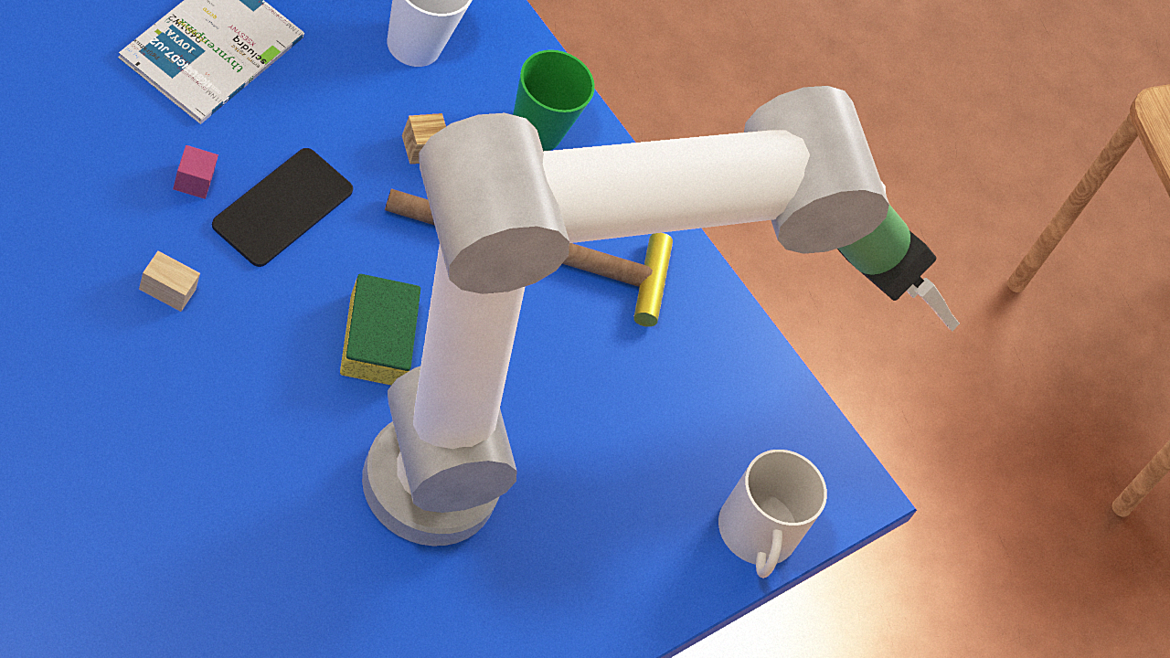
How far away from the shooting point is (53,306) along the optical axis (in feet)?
9.299

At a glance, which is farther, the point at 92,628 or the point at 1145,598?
the point at 1145,598

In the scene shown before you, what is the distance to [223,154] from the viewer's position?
2.988 m

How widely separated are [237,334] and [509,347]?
0.430 m

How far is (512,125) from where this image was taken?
236.5cm

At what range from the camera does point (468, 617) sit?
9.101ft

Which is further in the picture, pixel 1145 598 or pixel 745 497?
pixel 1145 598

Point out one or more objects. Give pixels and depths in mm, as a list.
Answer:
- mug (771, 508): 2932 mm
- phone (282, 206): 2963 mm

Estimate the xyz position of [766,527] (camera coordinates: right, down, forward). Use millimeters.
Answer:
(187, 205, 2832)

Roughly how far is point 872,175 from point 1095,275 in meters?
1.678

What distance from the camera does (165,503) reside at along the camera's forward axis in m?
2.752

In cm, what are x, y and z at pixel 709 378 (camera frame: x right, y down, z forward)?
(13.6, 5.4, 300.2)

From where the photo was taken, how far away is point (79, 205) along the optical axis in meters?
2.906

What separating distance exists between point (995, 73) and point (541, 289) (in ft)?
4.903

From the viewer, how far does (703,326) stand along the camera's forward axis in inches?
119.54

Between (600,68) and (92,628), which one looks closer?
(92,628)

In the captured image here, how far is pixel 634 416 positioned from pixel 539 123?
1.147 feet

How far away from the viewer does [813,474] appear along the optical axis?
2.871m
